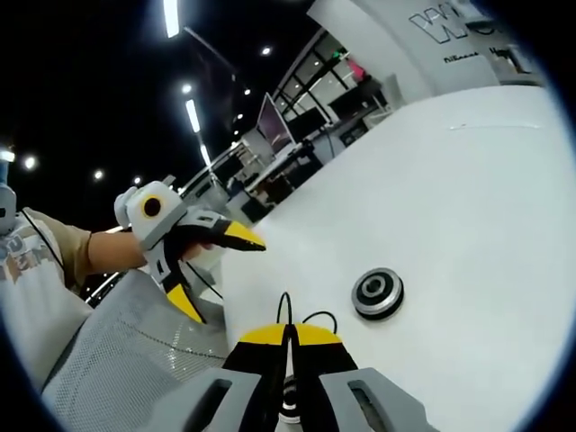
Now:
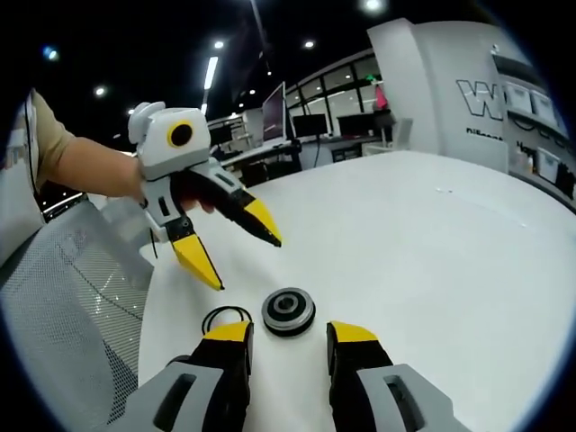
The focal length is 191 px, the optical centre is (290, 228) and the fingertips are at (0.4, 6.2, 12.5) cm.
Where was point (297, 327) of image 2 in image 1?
[389, 307]
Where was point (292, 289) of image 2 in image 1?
[377, 270]
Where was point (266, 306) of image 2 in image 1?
[355, 294]
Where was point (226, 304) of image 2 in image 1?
[312, 312]
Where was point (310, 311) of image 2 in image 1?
[399, 288]
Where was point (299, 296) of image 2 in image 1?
[385, 275]
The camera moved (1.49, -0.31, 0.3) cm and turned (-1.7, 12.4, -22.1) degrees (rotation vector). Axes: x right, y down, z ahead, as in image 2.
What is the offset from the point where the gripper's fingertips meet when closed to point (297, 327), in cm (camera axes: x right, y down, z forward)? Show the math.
Same point in image 1: (389, 307)
Lens distortion: too large to triangulate
Estimated depth ~ 12.4 cm
Right of the camera ~ 0.5 cm
Down from the camera ~ 7.1 cm
From the fingertips = (right, down, depth) - fingertips = (0.5, 7.1, 12.4) - (0.4, 6.2, 12.5) = (0.1, 0.9, -0.1) cm
Between the fingers? yes
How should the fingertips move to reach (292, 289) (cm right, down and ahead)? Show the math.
Same point in image 1: (377, 270)
Lens distortion: too large to triangulate
Estimated depth ~ 15.4 cm
Right of the camera ~ 0.2 cm
Down from the camera ~ 5.1 cm
From the fingertips = (right, down, depth) - fingertips = (0.2, 5.1, 15.4) - (0.4, 6.2, 12.5) = (-0.2, -1.1, 2.9) cm
Between the fingers? no
